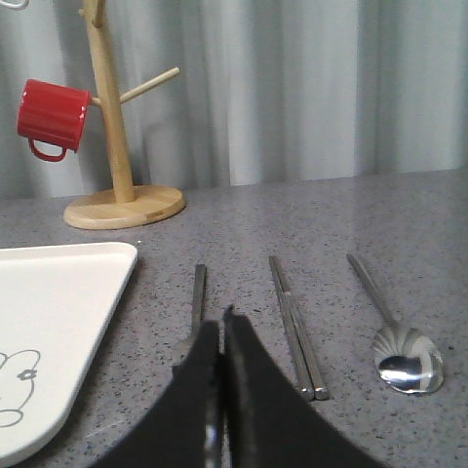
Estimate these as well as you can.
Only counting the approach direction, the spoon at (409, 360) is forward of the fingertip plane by 134 millimeters.
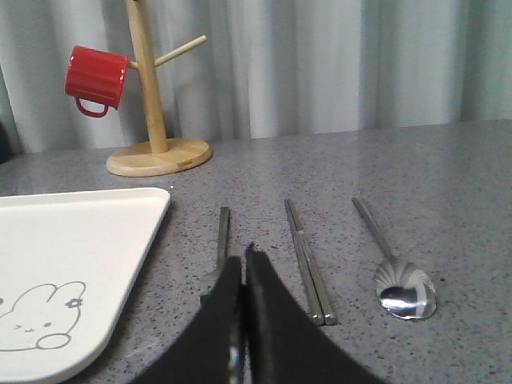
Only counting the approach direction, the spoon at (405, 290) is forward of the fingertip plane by 133 millimeters.
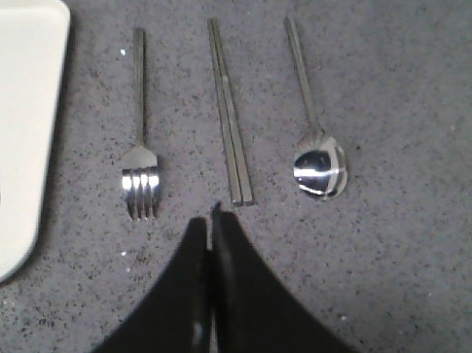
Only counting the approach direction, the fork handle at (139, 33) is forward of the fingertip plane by 317 millimeters.
